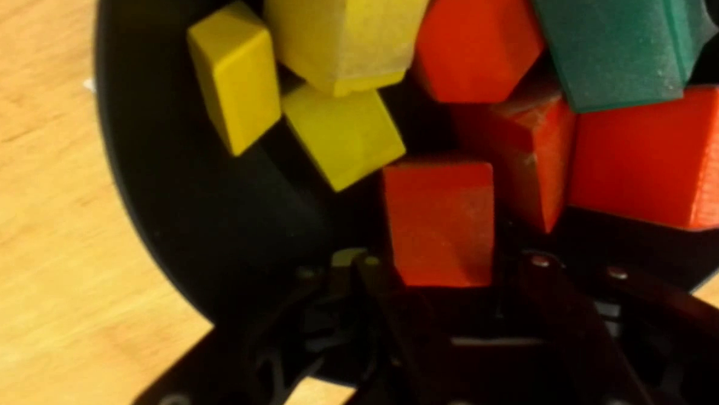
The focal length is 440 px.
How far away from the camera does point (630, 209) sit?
120mm

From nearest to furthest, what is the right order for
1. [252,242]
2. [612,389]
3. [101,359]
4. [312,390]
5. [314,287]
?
1. [612,389]
2. [314,287]
3. [252,242]
4. [101,359]
5. [312,390]

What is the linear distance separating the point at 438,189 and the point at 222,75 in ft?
0.226

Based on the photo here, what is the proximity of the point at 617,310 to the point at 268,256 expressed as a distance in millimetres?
99

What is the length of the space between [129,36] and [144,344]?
0.164 meters

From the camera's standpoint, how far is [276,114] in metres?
0.122

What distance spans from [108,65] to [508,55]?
92 millimetres

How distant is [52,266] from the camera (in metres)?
0.176

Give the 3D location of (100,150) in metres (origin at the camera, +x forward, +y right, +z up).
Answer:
(0.155, -0.091, 0.018)

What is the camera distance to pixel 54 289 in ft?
0.598

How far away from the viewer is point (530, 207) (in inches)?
5.28

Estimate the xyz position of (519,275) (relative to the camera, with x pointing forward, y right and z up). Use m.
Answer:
(0.122, 0.044, -0.020)

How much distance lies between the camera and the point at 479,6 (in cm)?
10.8

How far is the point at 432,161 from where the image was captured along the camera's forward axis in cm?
14.1

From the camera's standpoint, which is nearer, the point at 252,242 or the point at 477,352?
the point at 477,352

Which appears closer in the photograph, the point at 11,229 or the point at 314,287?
the point at 314,287

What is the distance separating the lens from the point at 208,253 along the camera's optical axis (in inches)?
4.63
